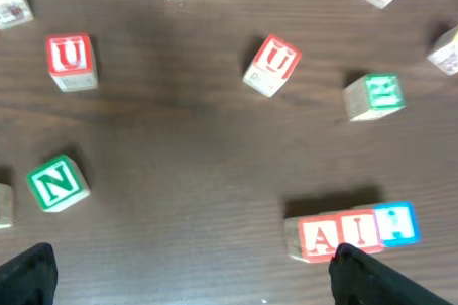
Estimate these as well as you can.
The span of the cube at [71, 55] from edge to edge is 3.3 cm.
